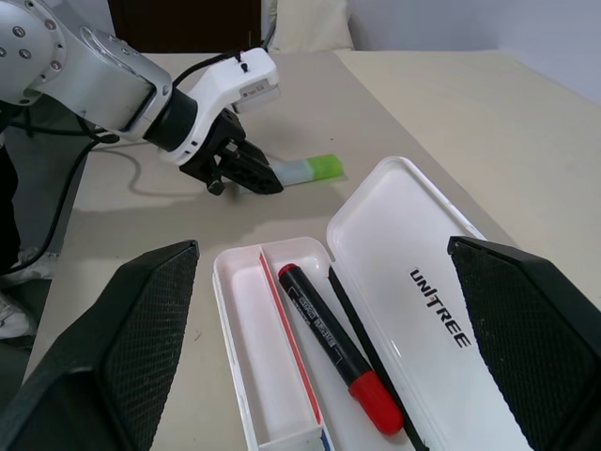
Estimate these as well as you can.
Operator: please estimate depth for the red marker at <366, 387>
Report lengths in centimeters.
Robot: Looks like 21.4 cm.
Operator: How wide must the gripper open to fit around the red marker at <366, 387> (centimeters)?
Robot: Somewhere near 1.7 cm.
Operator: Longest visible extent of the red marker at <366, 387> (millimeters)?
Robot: Around 127 mm, longest side.
